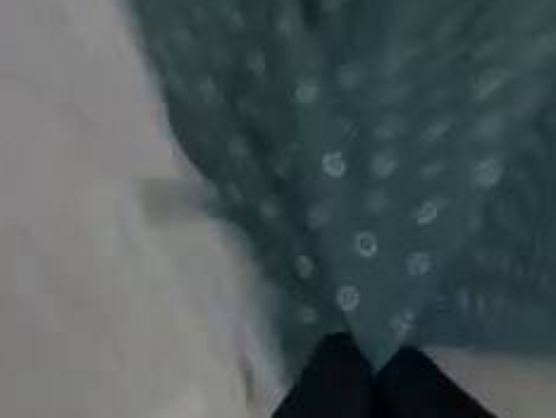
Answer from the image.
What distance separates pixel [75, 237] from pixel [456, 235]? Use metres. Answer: Just about 0.157 m.
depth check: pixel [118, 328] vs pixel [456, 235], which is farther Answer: Pixel [118, 328] is further away.
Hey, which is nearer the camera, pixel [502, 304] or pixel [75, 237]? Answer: Pixel [502, 304] is closer to the camera.
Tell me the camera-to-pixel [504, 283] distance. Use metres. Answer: 0.262 m from the camera.
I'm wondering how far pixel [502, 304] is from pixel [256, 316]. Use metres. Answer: Looks like 0.092 m.
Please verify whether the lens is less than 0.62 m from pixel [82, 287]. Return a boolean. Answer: true
